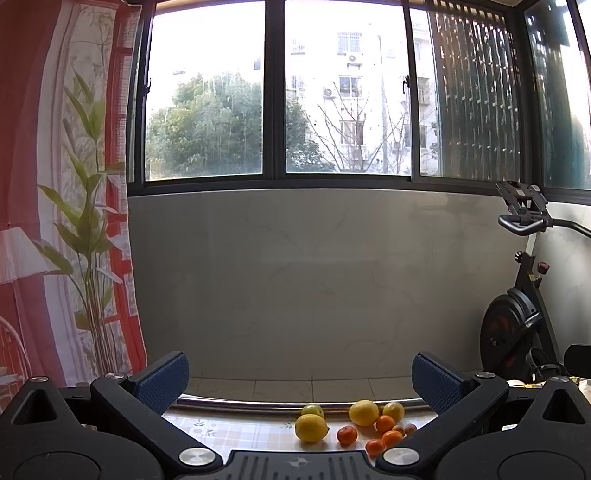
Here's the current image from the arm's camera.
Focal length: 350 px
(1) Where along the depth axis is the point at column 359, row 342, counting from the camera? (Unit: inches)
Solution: roughly 66.4 in
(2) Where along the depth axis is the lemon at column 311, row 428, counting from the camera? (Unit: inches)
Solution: roughly 22.6 in
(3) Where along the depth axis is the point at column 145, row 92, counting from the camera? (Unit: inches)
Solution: roughly 66.8 in
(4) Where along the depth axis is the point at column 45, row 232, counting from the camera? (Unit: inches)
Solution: roughly 27.9 in
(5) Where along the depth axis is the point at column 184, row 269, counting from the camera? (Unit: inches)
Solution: roughly 65.6 in
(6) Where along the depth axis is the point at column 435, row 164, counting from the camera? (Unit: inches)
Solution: roughly 68.9 in
